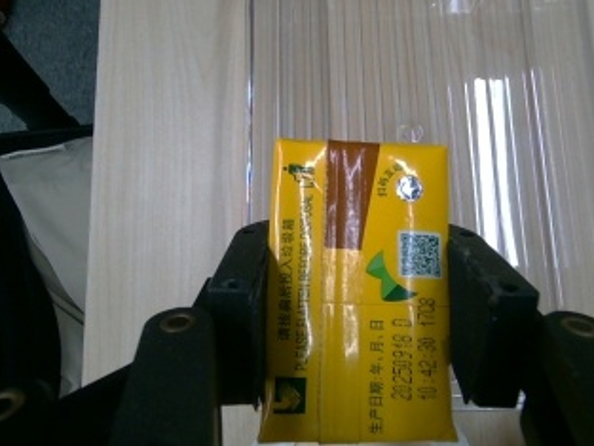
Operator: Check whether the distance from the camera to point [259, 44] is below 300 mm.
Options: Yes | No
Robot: Yes
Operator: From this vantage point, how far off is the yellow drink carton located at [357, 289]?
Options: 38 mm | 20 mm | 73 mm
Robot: 73 mm
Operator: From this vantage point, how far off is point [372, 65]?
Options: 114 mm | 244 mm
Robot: 244 mm
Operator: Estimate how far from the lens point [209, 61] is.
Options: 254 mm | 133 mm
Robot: 254 mm
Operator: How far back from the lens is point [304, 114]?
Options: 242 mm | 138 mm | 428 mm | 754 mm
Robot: 242 mm
